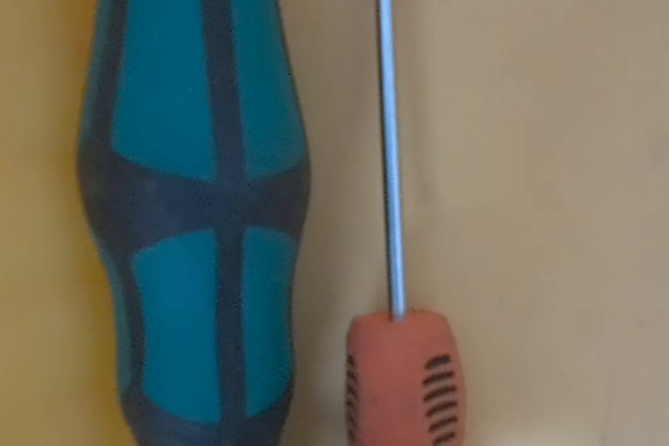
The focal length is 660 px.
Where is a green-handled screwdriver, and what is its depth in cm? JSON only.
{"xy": [196, 165], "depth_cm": 8.0}
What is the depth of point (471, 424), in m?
0.110
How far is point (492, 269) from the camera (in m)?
0.105
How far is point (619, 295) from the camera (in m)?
0.104
